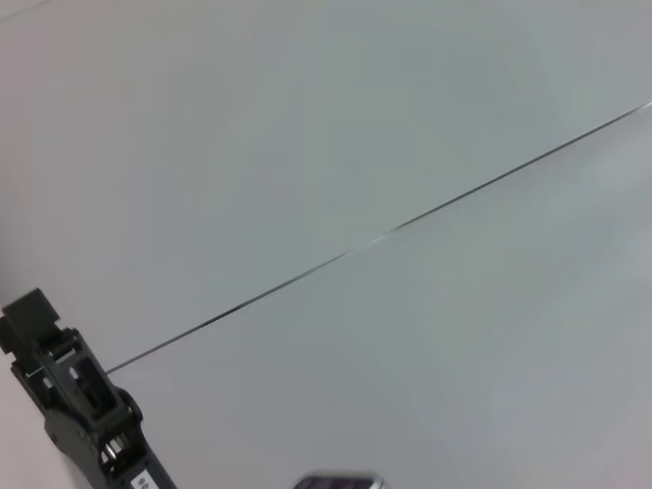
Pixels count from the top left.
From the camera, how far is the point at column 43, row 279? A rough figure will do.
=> I'd estimate 71 centimetres.
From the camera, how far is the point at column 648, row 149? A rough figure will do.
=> I'd estimate 75 centimetres.
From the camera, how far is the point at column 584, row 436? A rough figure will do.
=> I'd estimate 71 centimetres.
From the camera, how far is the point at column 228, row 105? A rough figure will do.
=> I'd estimate 74 centimetres.
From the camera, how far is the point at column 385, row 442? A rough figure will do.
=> I'd estimate 70 centimetres.
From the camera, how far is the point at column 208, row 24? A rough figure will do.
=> I'd estimate 75 centimetres.
